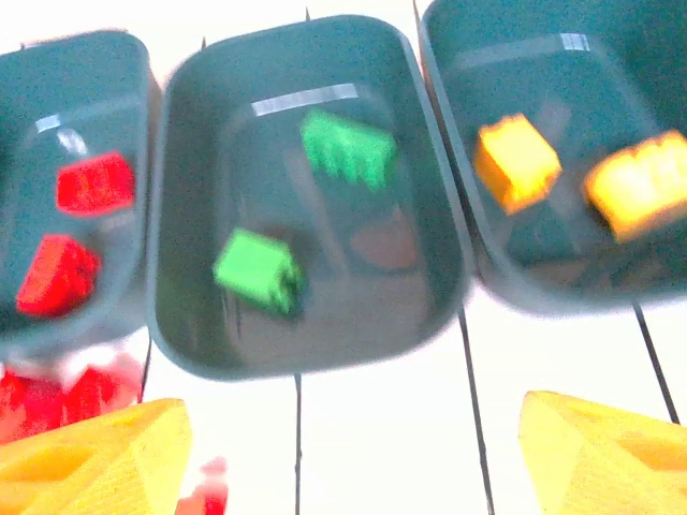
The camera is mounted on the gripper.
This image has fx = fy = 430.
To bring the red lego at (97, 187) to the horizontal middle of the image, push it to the right.
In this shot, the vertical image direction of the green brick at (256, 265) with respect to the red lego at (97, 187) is down.
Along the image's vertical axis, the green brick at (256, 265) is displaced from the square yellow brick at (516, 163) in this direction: down.
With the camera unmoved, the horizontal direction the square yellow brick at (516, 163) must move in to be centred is left.
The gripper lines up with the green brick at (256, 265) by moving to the left.
